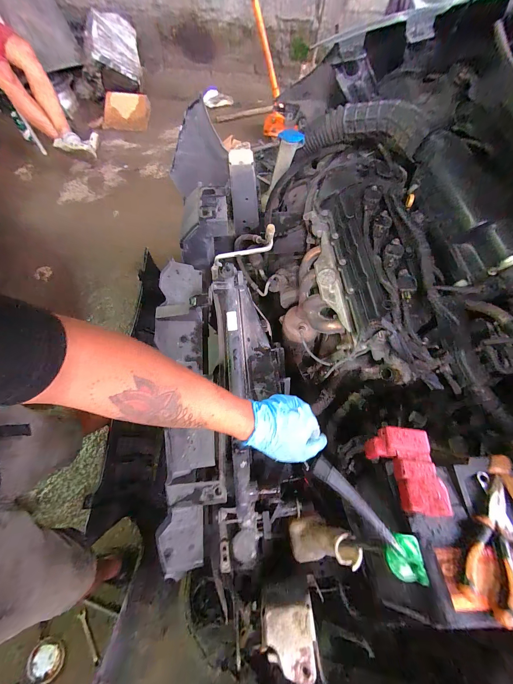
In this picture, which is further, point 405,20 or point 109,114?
point 109,114

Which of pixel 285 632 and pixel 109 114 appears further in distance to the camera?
pixel 109 114

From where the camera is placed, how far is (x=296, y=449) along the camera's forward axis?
35.7 cm

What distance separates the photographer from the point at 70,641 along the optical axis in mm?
819

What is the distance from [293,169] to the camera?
2.453 feet

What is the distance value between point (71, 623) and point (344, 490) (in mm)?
1147

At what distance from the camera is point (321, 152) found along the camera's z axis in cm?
74.6

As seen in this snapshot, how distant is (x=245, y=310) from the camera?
59.6cm

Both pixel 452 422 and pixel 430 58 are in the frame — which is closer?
pixel 452 422

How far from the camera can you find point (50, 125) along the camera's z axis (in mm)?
1383

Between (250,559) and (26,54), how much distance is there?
7.624 feet

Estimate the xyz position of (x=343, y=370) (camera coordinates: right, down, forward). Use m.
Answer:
(0.221, 0.073, 0.660)

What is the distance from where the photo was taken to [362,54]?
2.250ft

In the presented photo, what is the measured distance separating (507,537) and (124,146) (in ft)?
7.850

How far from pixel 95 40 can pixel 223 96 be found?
79.1cm

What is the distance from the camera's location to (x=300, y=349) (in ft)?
2.851

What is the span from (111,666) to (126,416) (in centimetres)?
90.3

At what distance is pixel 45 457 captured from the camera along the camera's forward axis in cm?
56.6

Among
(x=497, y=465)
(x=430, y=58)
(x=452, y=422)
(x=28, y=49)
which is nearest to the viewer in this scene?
(x=497, y=465)

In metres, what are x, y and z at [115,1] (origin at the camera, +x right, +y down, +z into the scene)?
(-0.901, -2.178, 1.664)

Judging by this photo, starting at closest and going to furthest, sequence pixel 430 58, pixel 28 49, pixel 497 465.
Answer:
pixel 497 465 → pixel 430 58 → pixel 28 49

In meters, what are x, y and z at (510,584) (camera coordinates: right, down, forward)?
(0.273, 0.261, 0.280)

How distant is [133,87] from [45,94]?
2.144 feet
